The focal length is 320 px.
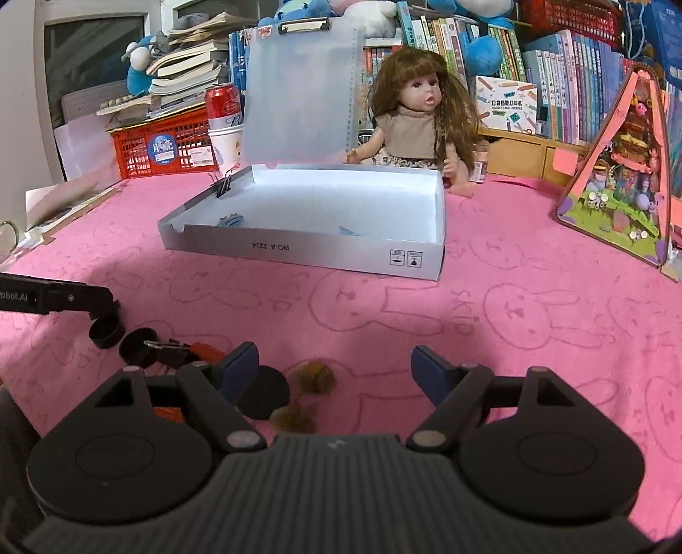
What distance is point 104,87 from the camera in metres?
0.570

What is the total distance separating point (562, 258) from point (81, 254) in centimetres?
60.6

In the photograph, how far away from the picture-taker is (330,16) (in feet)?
1.723

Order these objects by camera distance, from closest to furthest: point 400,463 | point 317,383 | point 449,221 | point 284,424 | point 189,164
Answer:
point 400,463 < point 284,424 < point 317,383 < point 449,221 < point 189,164

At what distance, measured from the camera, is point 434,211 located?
1.217 feet

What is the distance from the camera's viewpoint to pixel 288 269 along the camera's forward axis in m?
0.280

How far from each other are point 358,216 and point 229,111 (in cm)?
33.9

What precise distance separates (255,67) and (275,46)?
0.186 ft

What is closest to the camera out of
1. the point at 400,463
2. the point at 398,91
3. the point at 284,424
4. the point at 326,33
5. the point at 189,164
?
the point at 400,463

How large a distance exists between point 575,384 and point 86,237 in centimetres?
61.6

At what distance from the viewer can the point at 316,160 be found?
1.687ft

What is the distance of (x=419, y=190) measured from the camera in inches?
16.86

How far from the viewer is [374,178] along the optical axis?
0.442 metres

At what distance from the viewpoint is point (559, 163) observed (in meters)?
0.346

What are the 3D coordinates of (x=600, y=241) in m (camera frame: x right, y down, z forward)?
(0.346, -0.040, 0.310)

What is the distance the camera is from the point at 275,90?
1.654ft

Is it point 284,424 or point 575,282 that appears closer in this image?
point 284,424

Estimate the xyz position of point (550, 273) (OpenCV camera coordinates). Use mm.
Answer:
(207, 2, 260)

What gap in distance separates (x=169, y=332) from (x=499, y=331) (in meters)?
0.246

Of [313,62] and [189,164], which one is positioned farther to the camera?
[189,164]

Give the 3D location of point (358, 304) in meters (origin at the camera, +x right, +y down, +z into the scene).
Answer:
(0.015, 0.024, 0.240)

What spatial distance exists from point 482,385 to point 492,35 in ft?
2.029

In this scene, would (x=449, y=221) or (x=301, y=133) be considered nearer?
(x=449, y=221)
